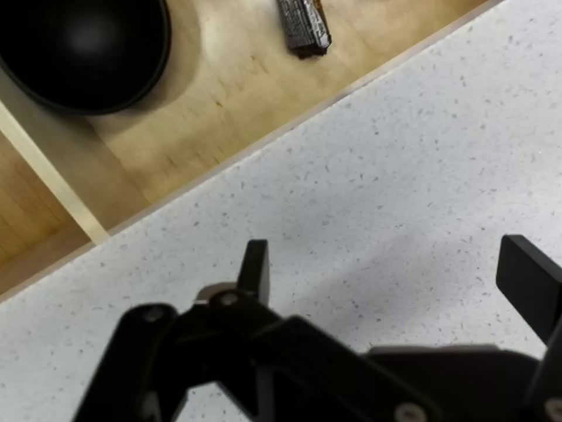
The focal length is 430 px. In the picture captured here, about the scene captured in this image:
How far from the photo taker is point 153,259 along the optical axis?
24.5 cm

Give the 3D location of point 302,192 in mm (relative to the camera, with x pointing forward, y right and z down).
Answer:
(234, 12, -10)

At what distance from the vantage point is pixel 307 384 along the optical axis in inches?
3.22

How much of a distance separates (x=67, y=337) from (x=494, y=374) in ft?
0.814

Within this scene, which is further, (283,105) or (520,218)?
(283,105)

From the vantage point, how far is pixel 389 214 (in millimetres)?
238

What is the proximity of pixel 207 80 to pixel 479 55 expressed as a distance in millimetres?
224

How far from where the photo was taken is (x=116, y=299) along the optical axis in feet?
0.831

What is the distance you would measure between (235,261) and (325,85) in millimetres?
190

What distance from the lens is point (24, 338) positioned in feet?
0.856

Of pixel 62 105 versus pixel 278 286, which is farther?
pixel 62 105

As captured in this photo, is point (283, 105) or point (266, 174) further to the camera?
point (283, 105)

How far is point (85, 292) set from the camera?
0.251 metres

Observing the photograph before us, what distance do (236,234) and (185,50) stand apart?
192 millimetres

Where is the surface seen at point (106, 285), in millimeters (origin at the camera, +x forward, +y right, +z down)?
(250, -99, 42)

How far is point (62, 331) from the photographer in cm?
26.0

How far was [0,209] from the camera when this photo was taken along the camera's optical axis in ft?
3.714

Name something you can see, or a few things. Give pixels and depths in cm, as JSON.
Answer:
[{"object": "white counter", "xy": [370, 176], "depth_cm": 23.1}]
